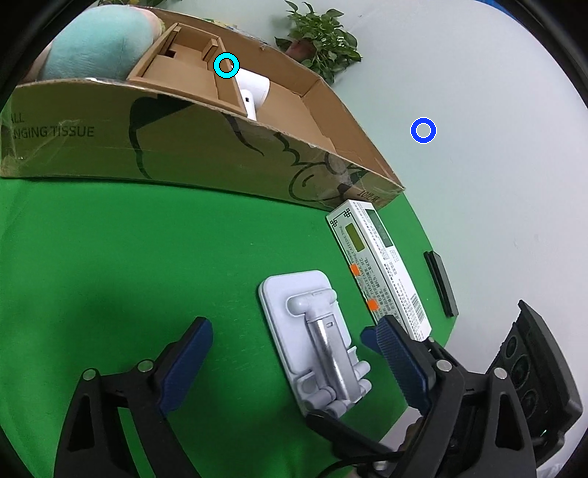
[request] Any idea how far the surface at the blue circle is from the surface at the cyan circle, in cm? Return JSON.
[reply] {"value_cm": 69.8}
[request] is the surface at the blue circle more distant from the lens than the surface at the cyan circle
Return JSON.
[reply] {"value": true}
